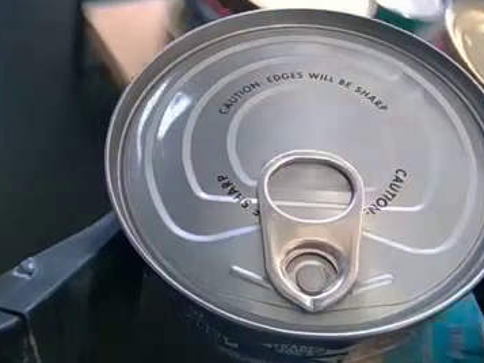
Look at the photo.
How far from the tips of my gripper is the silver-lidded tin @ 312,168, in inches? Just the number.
1.0
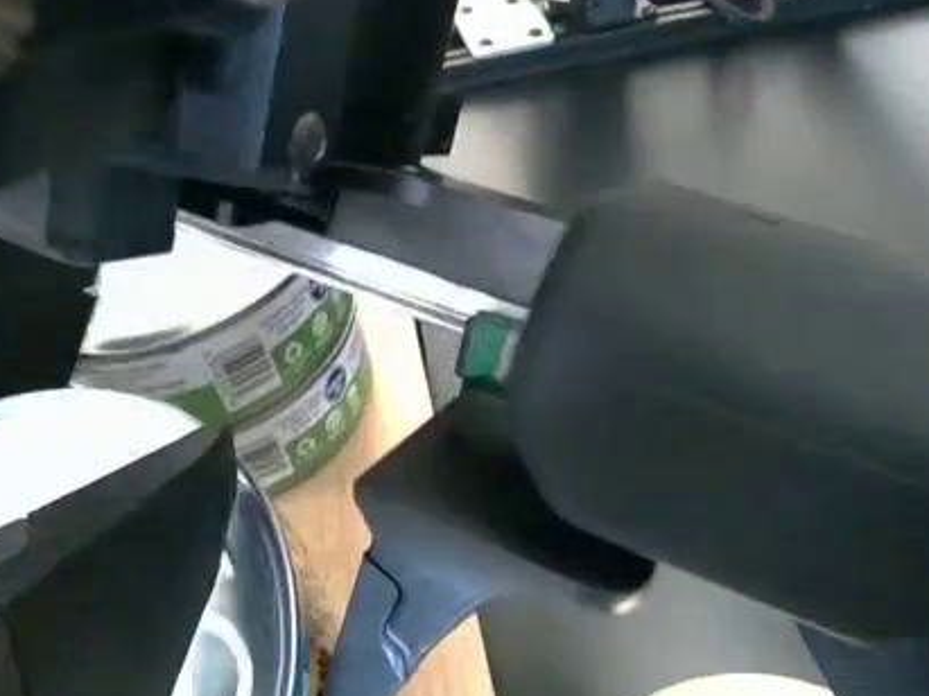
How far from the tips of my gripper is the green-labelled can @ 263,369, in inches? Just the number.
3.5
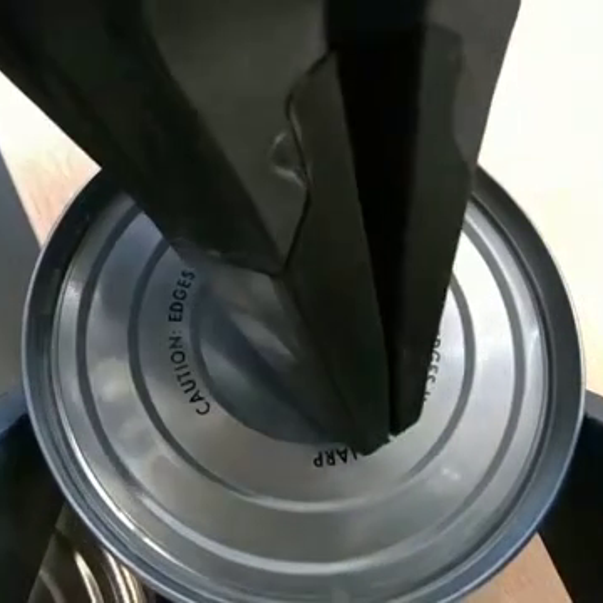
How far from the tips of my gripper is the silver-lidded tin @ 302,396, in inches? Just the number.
1.4
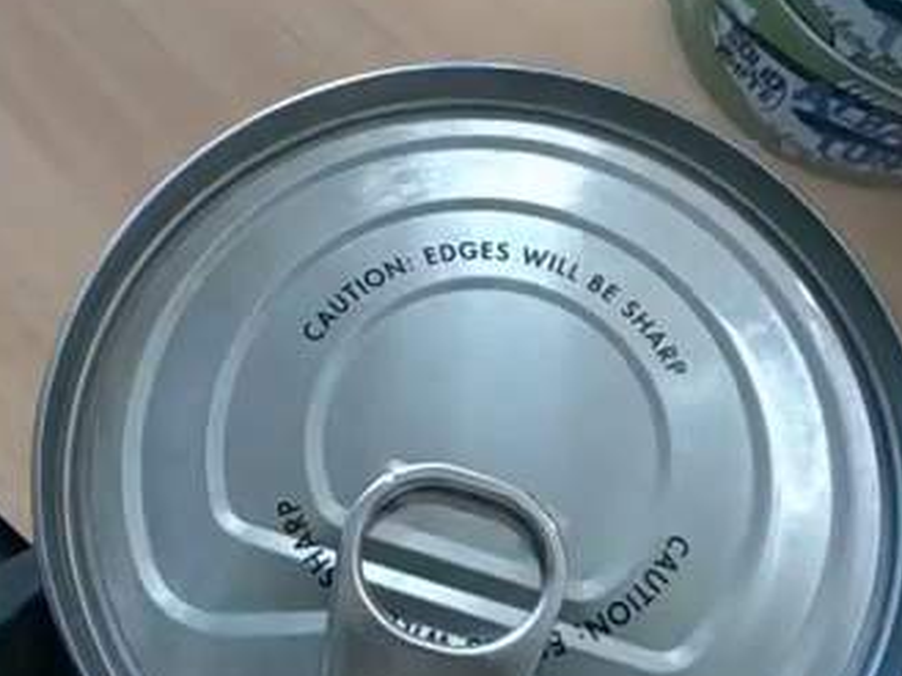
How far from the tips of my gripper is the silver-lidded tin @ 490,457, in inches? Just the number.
1.1
